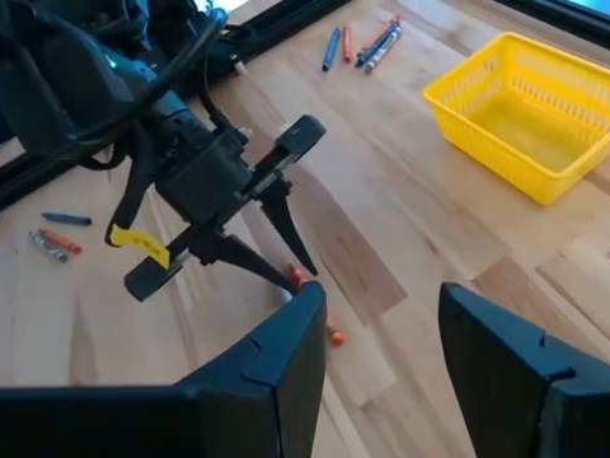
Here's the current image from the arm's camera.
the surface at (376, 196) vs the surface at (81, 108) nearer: the surface at (81, 108)
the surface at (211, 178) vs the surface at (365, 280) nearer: the surface at (211, 178)
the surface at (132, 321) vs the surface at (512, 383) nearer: the surface at (512, 383)
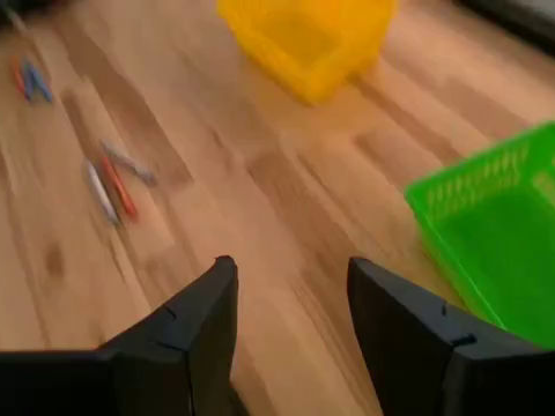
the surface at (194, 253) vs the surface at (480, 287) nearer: the surface at (480, 287)
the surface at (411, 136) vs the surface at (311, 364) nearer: the surface at (311, 364)
